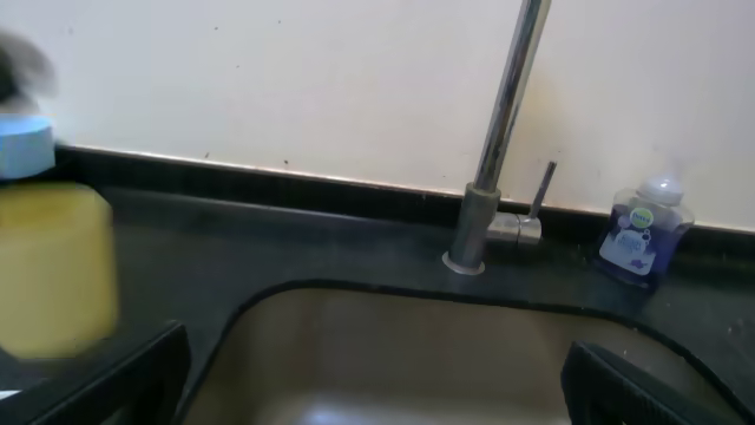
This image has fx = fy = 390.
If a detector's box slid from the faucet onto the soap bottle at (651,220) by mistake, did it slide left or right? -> right
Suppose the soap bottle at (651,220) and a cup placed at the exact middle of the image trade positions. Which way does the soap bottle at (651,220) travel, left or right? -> left
